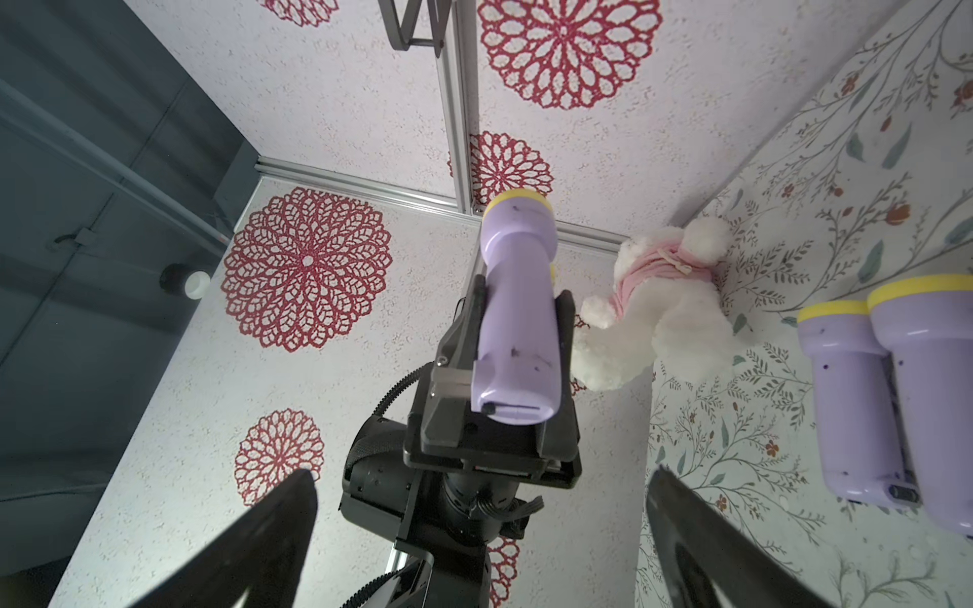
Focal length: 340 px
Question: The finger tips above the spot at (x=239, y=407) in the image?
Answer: No.

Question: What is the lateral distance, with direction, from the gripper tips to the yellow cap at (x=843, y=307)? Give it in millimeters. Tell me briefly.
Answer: Best guess: 250 mm right.

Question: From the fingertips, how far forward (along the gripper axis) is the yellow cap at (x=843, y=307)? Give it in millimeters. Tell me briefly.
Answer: Close to 149 mm.

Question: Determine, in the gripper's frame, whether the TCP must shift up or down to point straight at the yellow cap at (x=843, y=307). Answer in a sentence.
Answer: Move the gripper down.

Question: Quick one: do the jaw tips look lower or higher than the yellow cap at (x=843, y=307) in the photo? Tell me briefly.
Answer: The jaw tips are lower in the photo.

